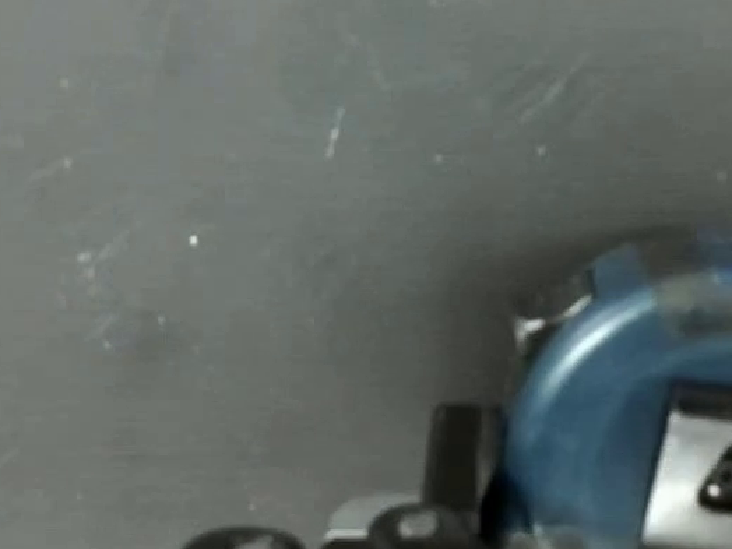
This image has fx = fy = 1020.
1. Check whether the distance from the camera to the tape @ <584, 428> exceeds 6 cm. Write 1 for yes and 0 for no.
1
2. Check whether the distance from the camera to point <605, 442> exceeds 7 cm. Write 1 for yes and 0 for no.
1
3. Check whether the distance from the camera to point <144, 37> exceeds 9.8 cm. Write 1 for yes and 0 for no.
1
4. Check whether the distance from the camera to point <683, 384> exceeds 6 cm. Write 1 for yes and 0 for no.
1
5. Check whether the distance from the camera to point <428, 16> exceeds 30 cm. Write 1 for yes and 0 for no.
0
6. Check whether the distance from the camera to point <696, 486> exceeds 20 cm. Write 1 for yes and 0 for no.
0
